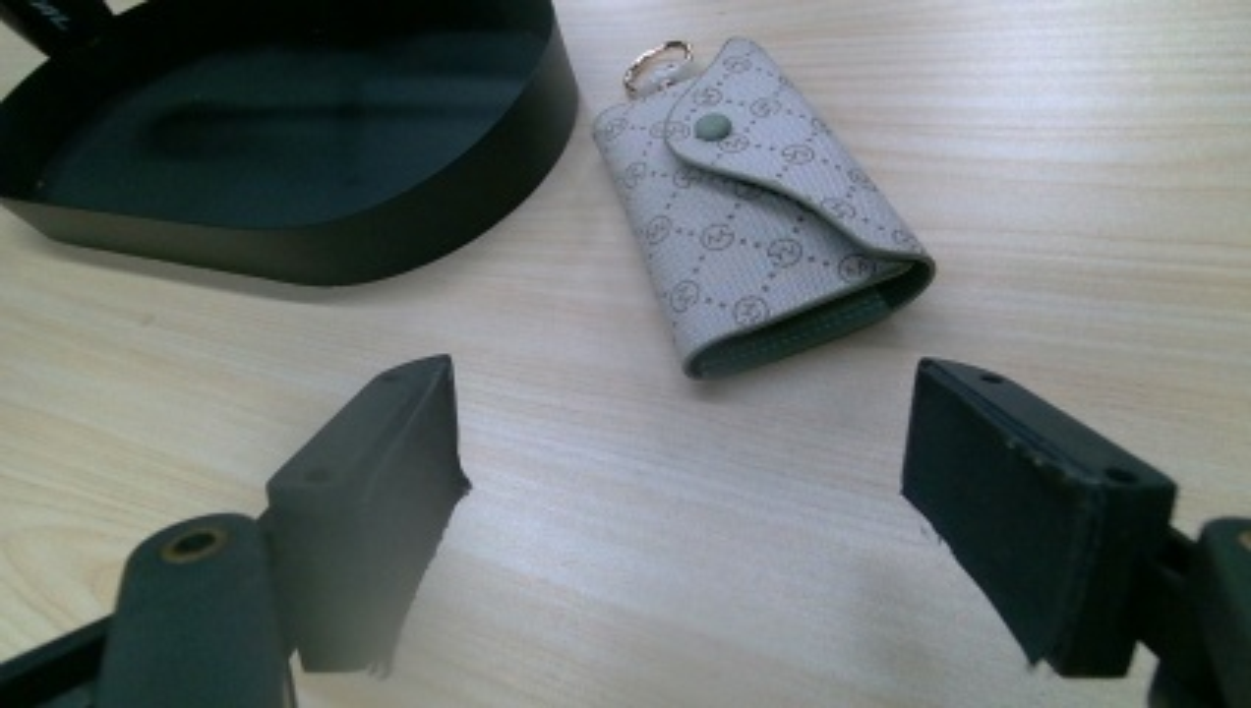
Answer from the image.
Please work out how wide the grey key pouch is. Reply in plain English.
6.0 cm, roughly.
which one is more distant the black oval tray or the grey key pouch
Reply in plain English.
The black oval tray, by depth.
